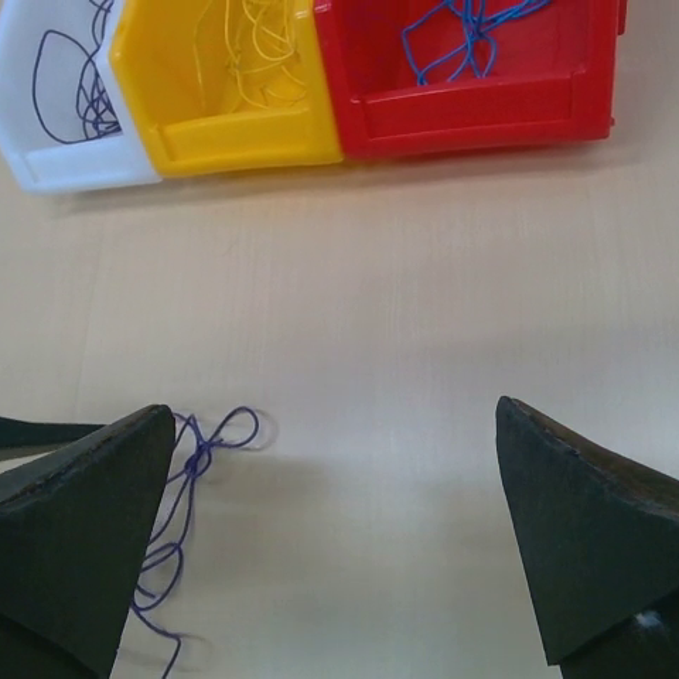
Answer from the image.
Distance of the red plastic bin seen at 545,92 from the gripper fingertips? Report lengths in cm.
16.5 centimeters
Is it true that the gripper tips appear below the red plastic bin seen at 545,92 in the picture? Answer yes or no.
yes
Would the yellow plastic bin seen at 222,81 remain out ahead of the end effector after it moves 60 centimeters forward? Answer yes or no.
no
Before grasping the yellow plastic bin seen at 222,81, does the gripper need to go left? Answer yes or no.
yes
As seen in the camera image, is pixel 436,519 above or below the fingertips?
below
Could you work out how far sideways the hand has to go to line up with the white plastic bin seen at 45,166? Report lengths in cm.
left by 18.2 centimeters
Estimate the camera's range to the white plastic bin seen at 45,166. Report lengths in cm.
34.1 centimeters
